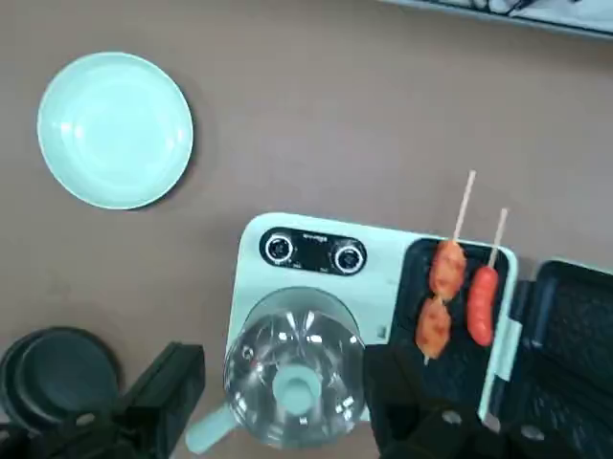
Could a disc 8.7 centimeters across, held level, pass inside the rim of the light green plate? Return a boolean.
True
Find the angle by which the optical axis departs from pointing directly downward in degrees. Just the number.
6
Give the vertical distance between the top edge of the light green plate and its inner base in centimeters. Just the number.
1.8
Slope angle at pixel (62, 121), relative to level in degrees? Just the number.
27
